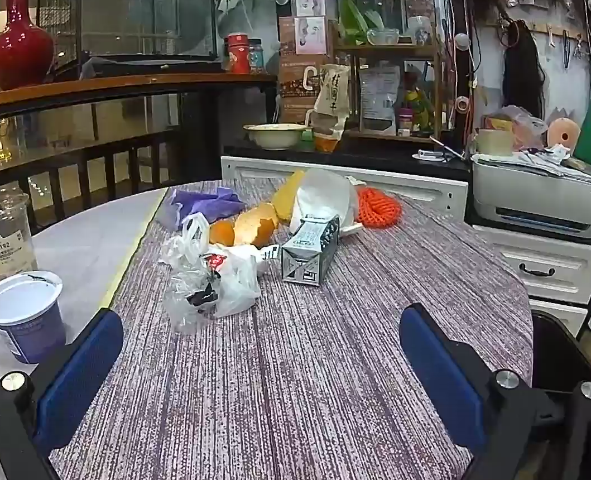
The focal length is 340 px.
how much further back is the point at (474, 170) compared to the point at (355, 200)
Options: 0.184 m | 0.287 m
0.287 m

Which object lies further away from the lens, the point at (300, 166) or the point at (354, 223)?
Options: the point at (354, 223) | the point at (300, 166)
the point at (300, 166)

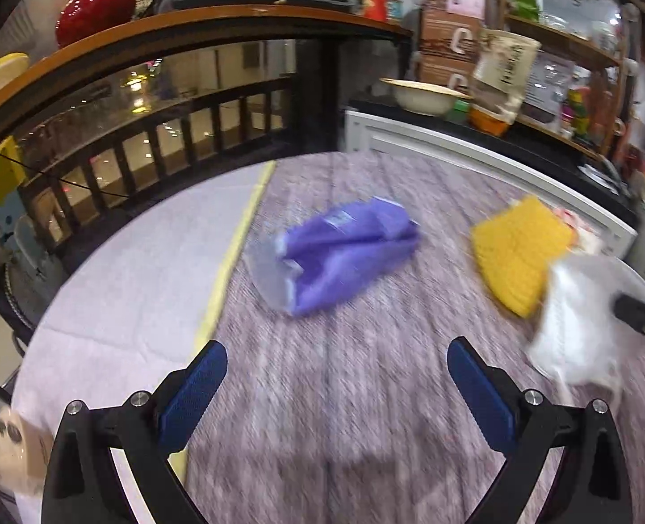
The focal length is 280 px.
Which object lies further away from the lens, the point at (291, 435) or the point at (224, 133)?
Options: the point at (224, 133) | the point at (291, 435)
the point at (224, 133)

